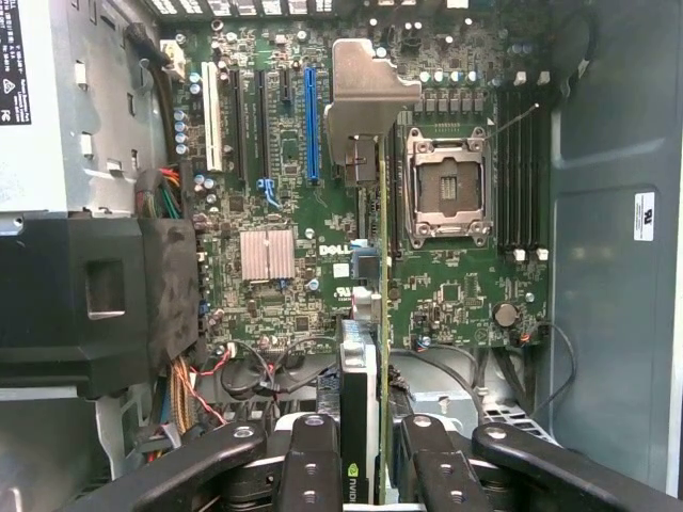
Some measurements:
**Question:** How far apart are the motherboard at (283, 310) and pixel (79, 286) in real space, point to point? Reply in plain English.
**Answer:** ~17.6 cm

**Question:** Compare pixel (321, 175) with the gpu at (359, 390): which one is closer to the camera? Reply in plain English.
**Answer:** The gpu at (359, 390), it seems.

**Question:** Please give distance of the CPU socket at (448, 192) from pixel (519, 307). Reply in plain English.
**Answer:** Roughly 12.2 cm.

**Question:** Which has the lower depth value, pixel (65, 340) or the CPU socket at (448, 192)? Reply in plain English.
**Answer:** Pixel (65, 340) is the nearer one.

**Question:** Need to know if the motherboard at (283, 310) is further from the camera than pixel (26, 476). Reply YES or NO.
**Answer:** YES

**Question:** Give the depth of pixel (519, 307) relative to the camera. Reply in plain English.
**Answer:** Approximately 37.7 cm.

**Question:** Tell me the distance between the camera and pixel (667, 133). Reply in plain English.
**Answer:** 24.4 cm or so.

